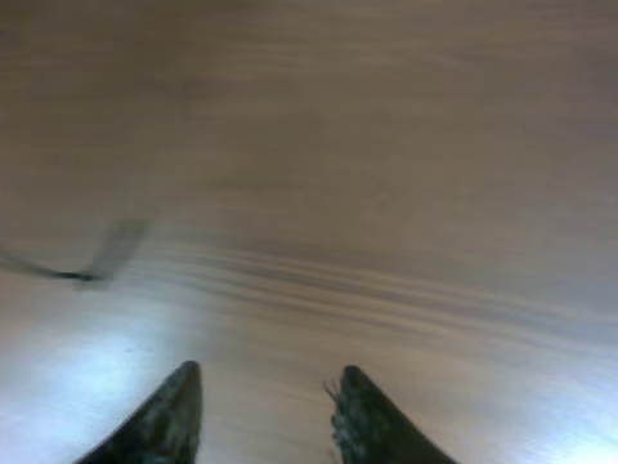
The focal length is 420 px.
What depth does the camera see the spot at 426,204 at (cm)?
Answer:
27.1
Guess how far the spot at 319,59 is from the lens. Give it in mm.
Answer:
275
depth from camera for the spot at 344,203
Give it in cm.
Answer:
28.5
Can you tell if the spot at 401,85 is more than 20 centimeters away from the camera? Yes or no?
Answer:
yes
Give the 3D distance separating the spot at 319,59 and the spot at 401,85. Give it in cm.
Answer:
5.6
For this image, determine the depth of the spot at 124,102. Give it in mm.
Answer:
319
